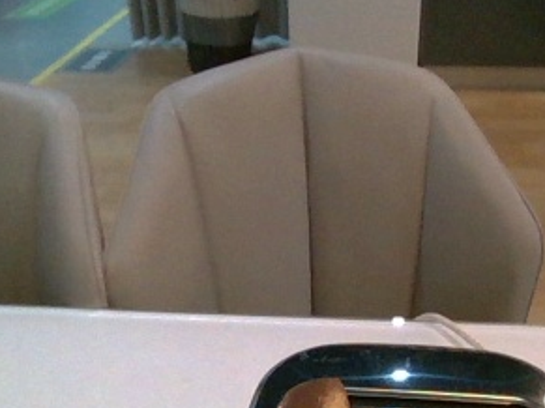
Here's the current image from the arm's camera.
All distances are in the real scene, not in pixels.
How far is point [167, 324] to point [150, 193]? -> 167 mm
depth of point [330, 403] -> 284 mm
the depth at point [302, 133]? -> 907 mm
